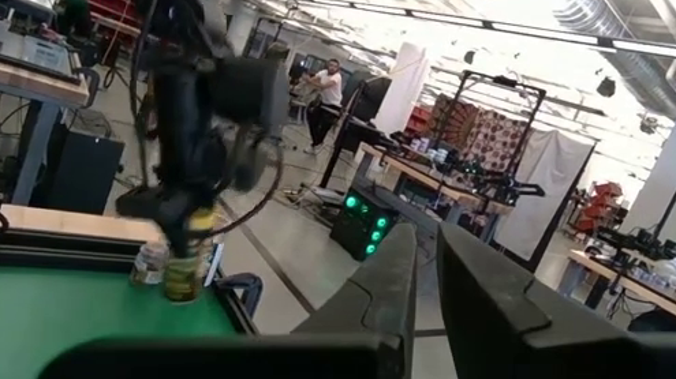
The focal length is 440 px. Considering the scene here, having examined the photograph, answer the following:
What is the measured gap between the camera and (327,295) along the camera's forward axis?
2.862 meters

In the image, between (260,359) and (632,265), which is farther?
(632,265)

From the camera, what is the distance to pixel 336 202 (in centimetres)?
454.7

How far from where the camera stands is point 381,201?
3.741m

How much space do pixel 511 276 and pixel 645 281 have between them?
302.2cm

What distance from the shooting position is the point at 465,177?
357.3 centimetres

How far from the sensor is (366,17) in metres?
5.313

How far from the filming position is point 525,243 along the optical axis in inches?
158.35

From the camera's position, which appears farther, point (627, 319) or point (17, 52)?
point (627, 319)

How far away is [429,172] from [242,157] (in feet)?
10.766

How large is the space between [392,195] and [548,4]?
2556mm

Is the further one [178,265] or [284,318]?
[284,318]

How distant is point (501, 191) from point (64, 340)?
136.08 inches

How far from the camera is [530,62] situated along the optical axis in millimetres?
4877

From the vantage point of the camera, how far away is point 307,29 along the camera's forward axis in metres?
5.376

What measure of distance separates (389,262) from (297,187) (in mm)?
4765

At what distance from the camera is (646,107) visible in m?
4.479

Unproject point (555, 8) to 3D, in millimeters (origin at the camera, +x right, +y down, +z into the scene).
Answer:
(2144, -1786, 4112)

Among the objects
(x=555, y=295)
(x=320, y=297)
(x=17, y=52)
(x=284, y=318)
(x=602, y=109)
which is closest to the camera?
(x=555, y=295)

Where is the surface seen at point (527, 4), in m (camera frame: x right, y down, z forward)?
(2.021, -1.969, 4.460)

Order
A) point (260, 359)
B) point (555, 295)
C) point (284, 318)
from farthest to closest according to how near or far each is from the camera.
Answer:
1. point (284, 318)
2. point (555, 295)
3. point (260, 359)

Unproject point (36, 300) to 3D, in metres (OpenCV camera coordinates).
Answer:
(-0.348, 0.128, 0.547)

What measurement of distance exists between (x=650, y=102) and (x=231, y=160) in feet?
17.483
